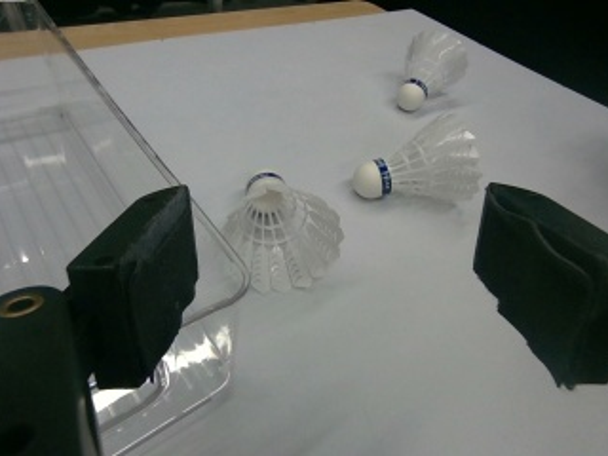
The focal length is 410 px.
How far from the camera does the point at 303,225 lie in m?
0.251

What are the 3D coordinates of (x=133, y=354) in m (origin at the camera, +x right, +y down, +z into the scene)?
(-0.031, 0.023, 0.074)

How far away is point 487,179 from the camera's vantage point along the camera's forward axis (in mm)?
339

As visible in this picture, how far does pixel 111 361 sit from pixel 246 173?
227mm

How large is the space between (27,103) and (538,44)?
0.656m

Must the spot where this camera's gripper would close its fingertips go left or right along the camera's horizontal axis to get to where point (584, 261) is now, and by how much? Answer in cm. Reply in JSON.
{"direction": "right", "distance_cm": 3.9}

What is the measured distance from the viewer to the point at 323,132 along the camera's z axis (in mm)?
349

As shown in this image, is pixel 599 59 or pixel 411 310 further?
pixel 599 59

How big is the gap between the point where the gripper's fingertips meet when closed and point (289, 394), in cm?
10.4

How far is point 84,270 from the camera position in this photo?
0.069m

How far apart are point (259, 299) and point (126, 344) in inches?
5.87

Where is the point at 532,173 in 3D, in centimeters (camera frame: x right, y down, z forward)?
(20.1, -4.8, 35.9)

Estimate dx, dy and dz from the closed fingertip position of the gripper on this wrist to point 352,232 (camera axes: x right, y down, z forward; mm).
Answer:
(20, -3, 157)

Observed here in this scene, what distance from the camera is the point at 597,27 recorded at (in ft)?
1.787

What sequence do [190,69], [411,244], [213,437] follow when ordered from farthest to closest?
1. [190,69]
2. [411,244]
3. [213,437]

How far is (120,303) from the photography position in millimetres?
70

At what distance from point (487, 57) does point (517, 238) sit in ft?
1.856

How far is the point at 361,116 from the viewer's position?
0.379 m

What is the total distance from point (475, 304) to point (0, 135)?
1.070ft

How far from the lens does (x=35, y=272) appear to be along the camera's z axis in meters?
0.208

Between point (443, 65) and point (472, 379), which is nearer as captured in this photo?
point (472, 379)

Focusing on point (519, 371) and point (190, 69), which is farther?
point (190, 69)

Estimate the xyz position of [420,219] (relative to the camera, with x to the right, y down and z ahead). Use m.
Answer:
(0.083, -0.006, 0.290)

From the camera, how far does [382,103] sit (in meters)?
0.405

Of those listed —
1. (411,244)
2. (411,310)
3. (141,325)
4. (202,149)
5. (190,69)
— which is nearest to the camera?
(141,325)

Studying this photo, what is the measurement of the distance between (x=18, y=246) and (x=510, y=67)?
587mm

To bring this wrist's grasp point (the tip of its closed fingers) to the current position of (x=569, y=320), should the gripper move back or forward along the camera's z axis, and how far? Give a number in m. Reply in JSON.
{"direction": "back", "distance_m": 0.037}
